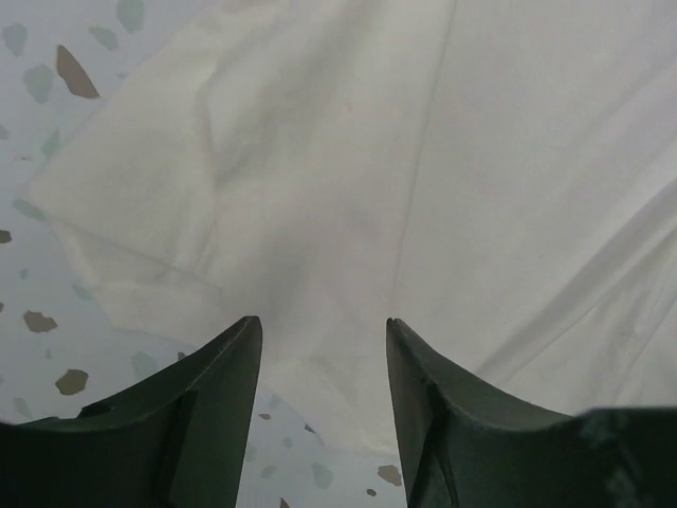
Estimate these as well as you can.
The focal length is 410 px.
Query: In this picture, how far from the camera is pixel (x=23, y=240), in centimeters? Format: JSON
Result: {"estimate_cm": 21.5}
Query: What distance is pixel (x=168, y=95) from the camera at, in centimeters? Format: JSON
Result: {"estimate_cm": 20.8}
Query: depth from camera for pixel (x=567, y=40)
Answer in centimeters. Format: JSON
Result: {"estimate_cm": 22.4}
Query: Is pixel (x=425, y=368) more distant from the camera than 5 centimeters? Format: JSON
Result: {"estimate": true}
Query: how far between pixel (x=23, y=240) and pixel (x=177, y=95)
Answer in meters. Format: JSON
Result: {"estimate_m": 0.112}
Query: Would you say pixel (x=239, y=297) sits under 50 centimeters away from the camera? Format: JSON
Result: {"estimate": true}
